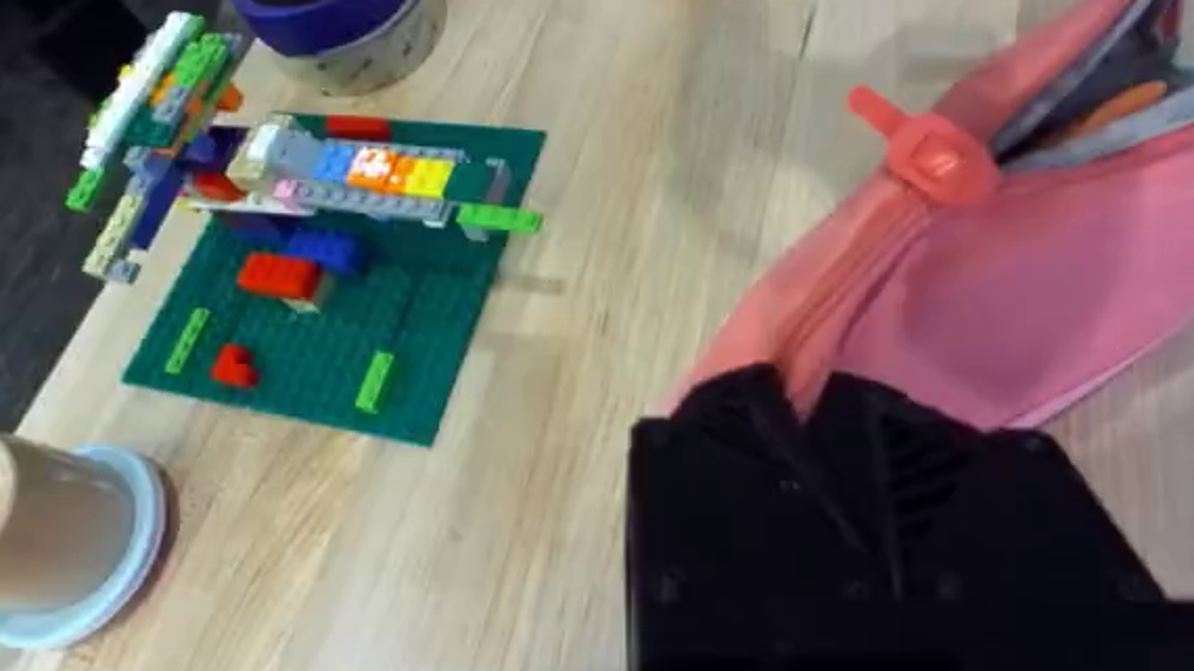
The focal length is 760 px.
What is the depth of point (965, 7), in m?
0.349
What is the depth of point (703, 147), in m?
0.343
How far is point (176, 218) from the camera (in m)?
0.389
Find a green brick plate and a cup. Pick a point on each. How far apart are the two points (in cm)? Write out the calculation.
Green brick plate: pixel (333, 281), depth ≈ 34.1 cm
Cup: pixel (40, 542), depth ≈ 26.1 cm
Difference across the image ≈ 11.9 cm
Depth difference = 34.1 - 26.1 = 8.0 cm
Straight-line distance = √(difference across the image² + depth difference²) = √(11.9² + 8.0²) = 14.3 cm
